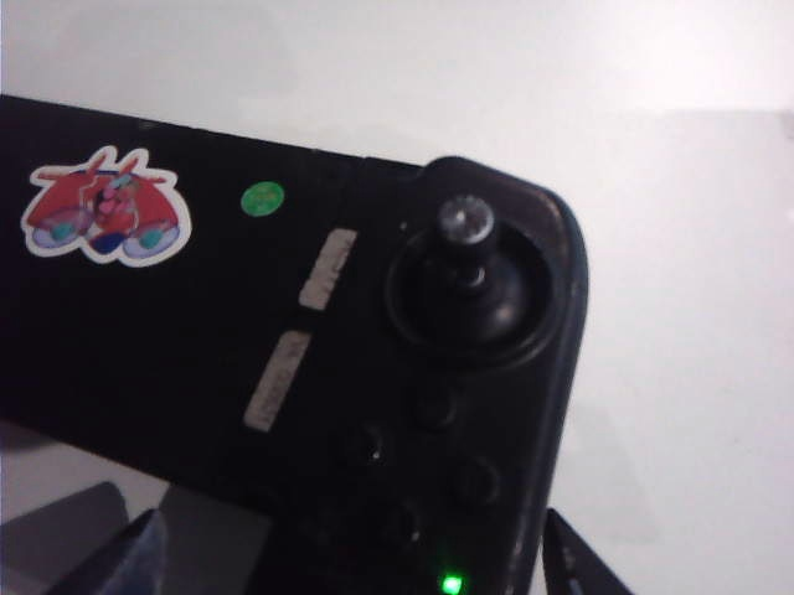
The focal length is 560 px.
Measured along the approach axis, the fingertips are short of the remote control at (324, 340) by 2.2cm.
